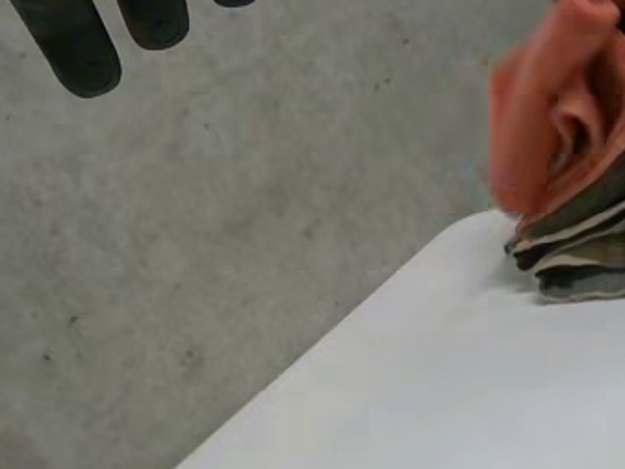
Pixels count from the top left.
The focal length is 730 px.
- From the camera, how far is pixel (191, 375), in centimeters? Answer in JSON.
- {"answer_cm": 71.5}
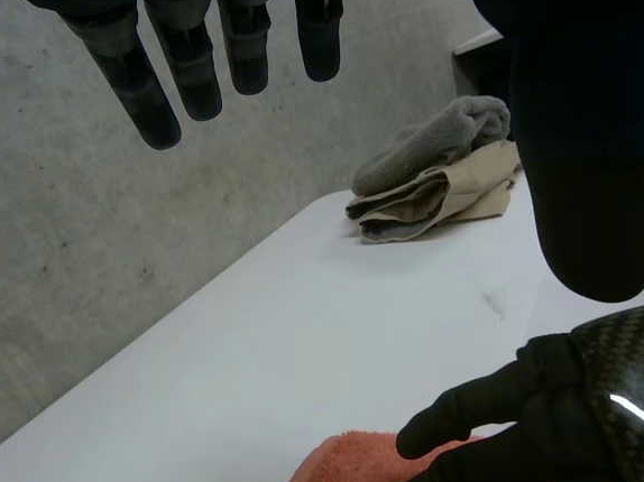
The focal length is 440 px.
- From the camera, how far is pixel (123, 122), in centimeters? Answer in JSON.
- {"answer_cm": 67.3}
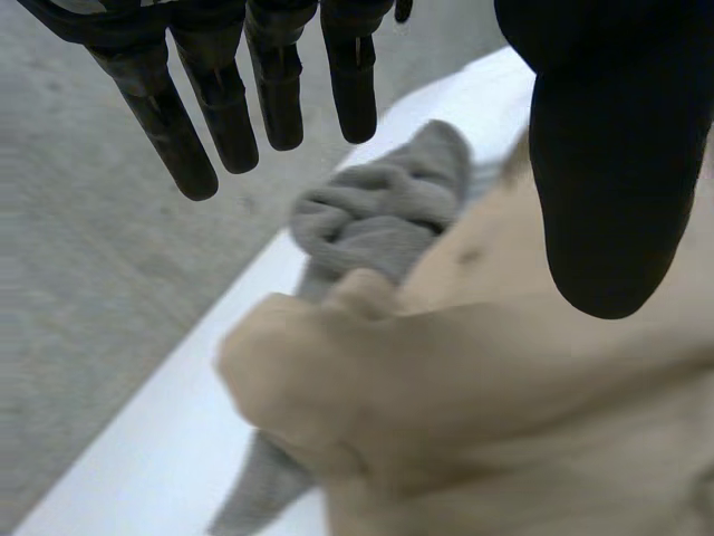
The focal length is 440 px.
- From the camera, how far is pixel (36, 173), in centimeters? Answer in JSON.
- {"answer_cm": 54.5}
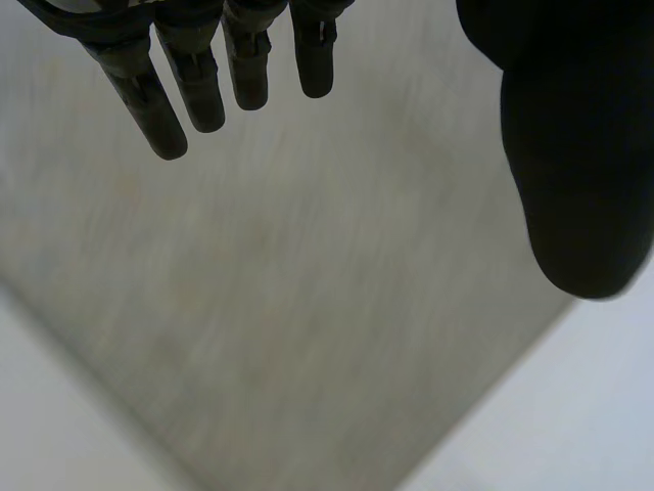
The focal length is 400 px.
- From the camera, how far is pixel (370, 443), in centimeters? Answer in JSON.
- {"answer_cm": 58.3}
